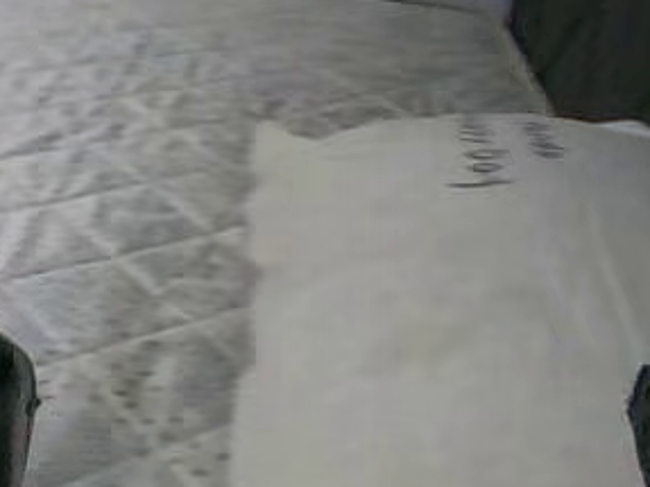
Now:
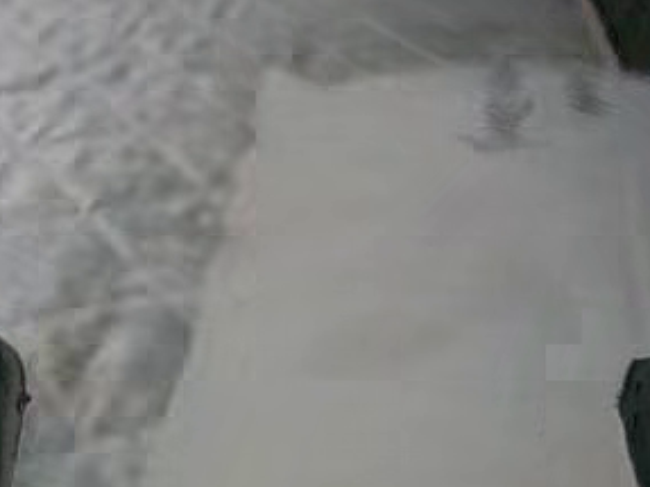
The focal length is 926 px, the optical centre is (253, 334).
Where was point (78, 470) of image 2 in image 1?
[155, 471]
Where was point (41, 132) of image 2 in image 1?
[59, 189]
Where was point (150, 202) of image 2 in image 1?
[168, 247]
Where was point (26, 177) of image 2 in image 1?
[55, 230]
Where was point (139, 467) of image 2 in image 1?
[207, 466]
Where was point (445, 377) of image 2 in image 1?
[477, 365]
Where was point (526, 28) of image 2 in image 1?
[462, 73]
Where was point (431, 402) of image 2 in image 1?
[470, 384]
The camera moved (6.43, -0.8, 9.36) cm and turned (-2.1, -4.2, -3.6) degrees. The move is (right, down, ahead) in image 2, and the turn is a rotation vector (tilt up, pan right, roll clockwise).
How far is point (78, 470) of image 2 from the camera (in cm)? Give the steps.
In image 1: (155, 471)
Lens distortion: small
With the camera's turn undone = (155, 471) rotated by (2.1, 4.2, 3.6) degrees = (216, 432)
Disparity in x = 216 - 78 = 138 px
Pixels from centre = 216 - 253 = -37 px
Depth = (focal length · move right - pixels from centre · move ahead) / disparity = (926 · 6.43 - (-37) · 9.36) / 138 = (5954.18 - (-346.32)) / 138 = 6300.5 / 138 = 45.7 cm
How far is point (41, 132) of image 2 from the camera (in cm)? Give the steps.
In image 1: (59, 189)
Lens distortion: small
With the camera's turn undone = (59, 189) rotated by (2.1, 4.2, 3.6) degrees = (138, 146)
Disparity in x = 138 - 41 = 97 px
Pixels from centre = 138 - 253 = -115 px
Depth = (focal length · move right - pixels from centre · move ahead) / disparity = (926 · 6.43 - (-115) · 9.36) / 97 = (5954.18 - (-1076.4)) / 97 = 7030.58 / 97 = 72.5 cm
